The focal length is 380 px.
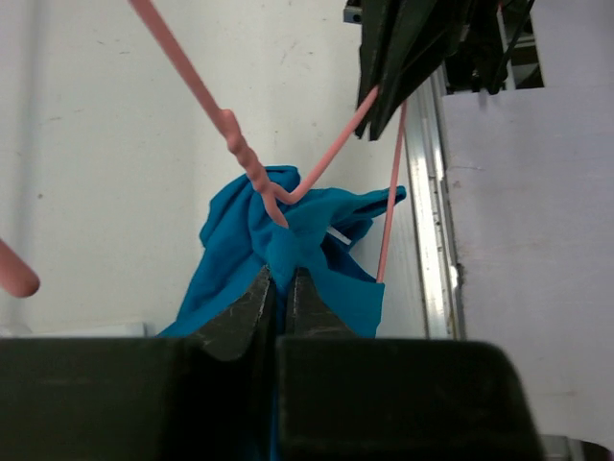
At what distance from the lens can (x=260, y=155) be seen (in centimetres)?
47.4

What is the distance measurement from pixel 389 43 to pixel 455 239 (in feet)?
0.913

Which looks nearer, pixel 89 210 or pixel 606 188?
pixel 606 188

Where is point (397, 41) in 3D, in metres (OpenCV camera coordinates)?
(0.051, -0.100, 0.194)

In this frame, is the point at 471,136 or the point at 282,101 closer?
the point at 471,136

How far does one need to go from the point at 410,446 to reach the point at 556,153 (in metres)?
0.501

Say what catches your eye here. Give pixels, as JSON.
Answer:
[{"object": "t-shirt", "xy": [235, 254]}]

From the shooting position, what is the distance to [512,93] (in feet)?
1.461

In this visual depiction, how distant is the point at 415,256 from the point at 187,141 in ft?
1.052

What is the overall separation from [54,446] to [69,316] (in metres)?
0.521

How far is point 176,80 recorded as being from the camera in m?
0.510

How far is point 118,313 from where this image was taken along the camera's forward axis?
1.509 feet

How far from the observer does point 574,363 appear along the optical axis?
15.13 inches

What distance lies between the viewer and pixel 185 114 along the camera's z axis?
0.498 m

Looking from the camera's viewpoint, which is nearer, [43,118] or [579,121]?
[579,121]

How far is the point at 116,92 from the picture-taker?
51.9 centimetres

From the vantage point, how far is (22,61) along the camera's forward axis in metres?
0.550

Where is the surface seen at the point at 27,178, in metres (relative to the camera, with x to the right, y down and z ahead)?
(-0.375, -0.077, 0.512)
